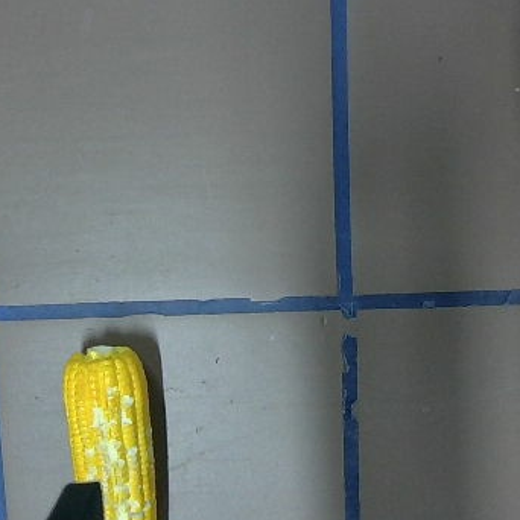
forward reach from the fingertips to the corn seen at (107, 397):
24.9 centimeters
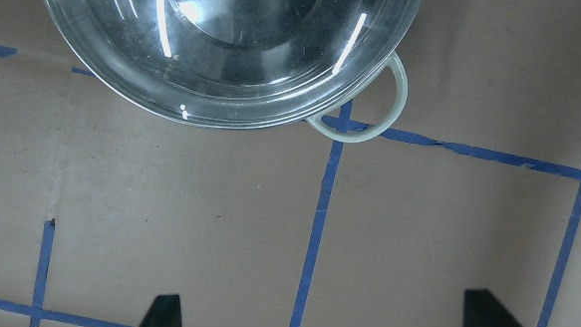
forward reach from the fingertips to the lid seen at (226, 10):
23.3 centimeters
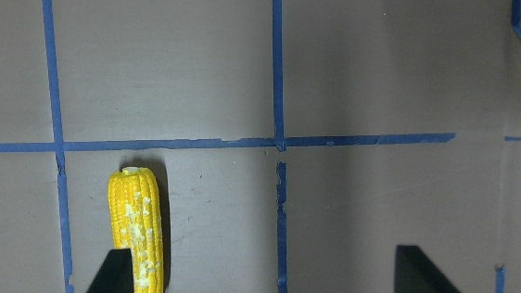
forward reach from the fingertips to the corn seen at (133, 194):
25.1 centimeters
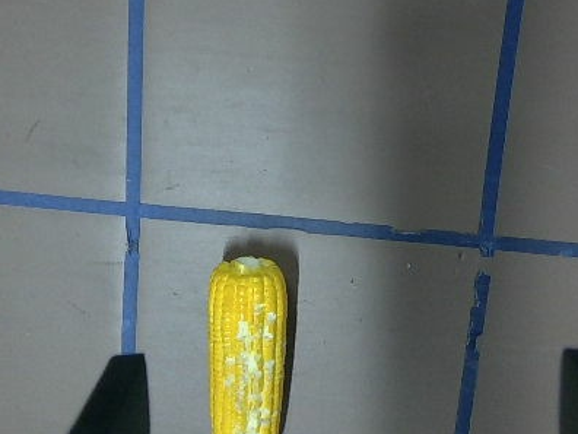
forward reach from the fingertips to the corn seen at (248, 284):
24.8 centimeters
